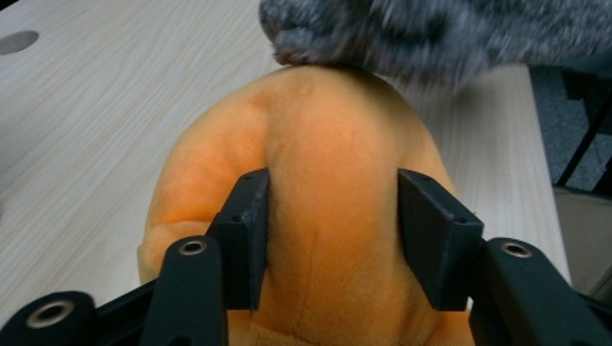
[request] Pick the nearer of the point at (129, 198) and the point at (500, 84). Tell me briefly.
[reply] Closer: the point at (129, 198)
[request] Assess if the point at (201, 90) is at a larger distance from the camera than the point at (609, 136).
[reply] nope
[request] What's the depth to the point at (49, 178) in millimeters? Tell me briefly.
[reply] 223 millimetres, roughly.
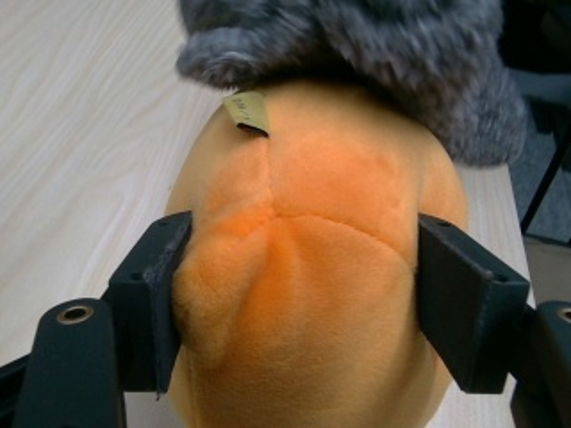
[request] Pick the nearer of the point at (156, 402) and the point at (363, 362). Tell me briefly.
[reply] Closer: the point at (363, 362)
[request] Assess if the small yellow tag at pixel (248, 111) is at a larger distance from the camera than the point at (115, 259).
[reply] nope
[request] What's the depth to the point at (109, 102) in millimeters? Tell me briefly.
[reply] 280 millimetres, roughly.
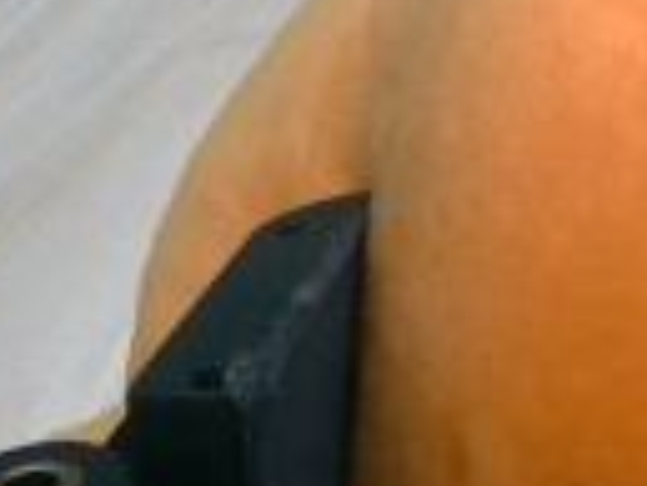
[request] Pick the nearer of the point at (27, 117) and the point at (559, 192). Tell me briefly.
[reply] Closer: the point at (559, 192)
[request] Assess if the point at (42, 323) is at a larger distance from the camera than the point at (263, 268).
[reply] yep
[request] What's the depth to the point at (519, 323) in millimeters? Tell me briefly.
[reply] 81 millimetres, roughly.
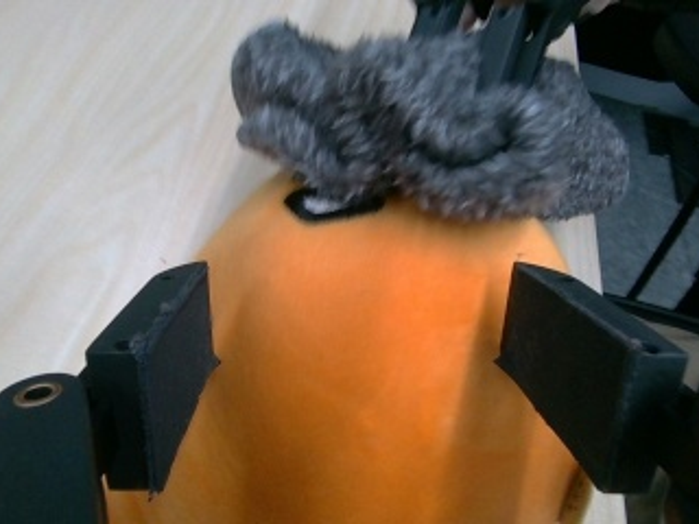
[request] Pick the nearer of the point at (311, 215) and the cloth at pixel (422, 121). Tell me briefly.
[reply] Closer: the cloth at pixel (422, 121)
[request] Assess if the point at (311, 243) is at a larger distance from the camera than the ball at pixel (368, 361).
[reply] yep
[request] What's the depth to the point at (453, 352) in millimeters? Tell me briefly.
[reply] 101 millimetres, roughly.
